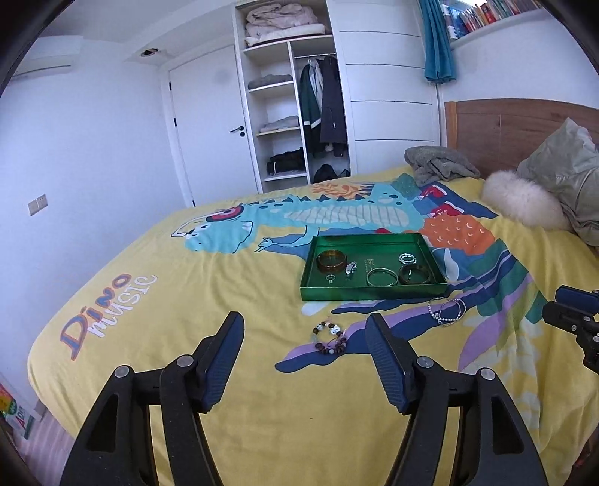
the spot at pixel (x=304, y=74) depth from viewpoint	1381 mm
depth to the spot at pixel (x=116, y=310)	480 mm
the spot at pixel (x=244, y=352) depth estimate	372 mm
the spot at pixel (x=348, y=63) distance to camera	1191 mm
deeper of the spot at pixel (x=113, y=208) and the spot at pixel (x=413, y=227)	the spot at pixel (x=113, y=208)
